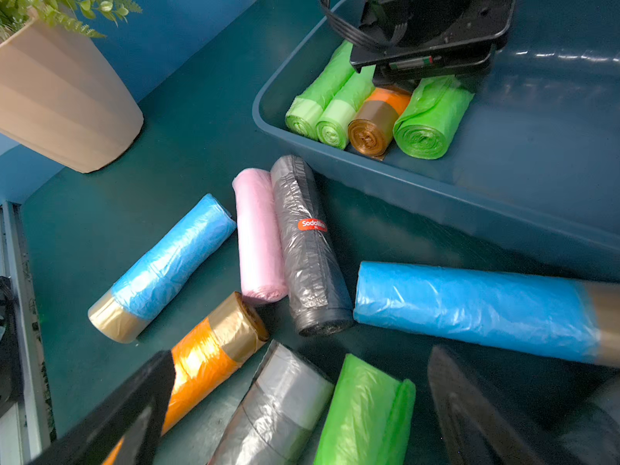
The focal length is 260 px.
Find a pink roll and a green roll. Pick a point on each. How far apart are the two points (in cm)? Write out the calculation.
Pink roll: at (260, 252), depth ~ 23.2 cm
Green roll: at (426, 126), depth ~ 22.3 cm
Offset across the image ~ 17.5 cm
Depth offset = 23.2 - 22.3 = 0.9 cm
Distance = sqrt(offset across the image**2 + depth offset**2) = sqrt(17.5**2 + 0.9**2) = 17.5 cm
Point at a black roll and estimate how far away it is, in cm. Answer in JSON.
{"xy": [317, 289], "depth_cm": 18.7}
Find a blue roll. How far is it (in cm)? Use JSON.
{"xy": [506, 310], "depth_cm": 15.1}
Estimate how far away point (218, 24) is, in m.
0.619
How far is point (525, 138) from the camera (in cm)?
24.0
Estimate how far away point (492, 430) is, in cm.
6.7
